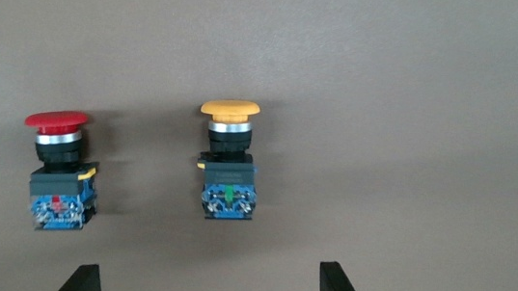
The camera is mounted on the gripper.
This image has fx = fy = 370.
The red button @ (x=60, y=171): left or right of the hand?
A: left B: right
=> A
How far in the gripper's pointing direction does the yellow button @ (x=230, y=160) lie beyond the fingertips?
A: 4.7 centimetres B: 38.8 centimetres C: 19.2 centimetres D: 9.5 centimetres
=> D
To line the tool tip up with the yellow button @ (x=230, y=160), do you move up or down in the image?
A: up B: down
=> A
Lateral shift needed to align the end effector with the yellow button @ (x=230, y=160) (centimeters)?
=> 0.9 centimetres to the right.
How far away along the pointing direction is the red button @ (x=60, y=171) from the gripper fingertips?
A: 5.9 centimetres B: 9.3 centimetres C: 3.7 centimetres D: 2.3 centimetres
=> B
